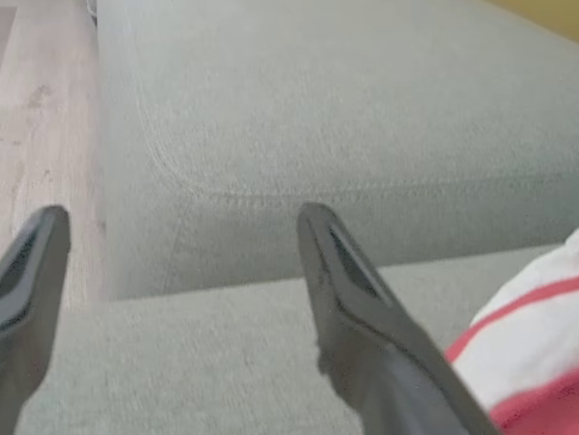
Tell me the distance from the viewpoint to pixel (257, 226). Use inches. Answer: Approximately 16.7 inches.
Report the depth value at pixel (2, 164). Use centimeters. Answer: 101.6 centimeters or so.
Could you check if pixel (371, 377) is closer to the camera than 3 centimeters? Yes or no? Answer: No.
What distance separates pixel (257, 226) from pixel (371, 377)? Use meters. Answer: My estimate is 0.347 meters.
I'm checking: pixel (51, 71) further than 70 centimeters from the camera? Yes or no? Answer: Yes.
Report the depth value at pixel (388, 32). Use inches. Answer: Depth: 25.4 inches.
